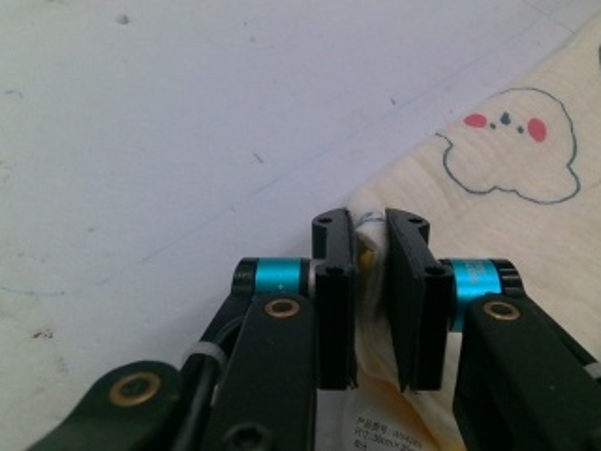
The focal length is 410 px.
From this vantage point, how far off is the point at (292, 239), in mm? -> 134
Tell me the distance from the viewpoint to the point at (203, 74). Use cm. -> 17.4
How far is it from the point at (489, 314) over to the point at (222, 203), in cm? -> 9.6
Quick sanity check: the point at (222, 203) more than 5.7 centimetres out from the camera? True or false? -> True.
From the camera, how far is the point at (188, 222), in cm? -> 13.5
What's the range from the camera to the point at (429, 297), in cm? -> 7.3
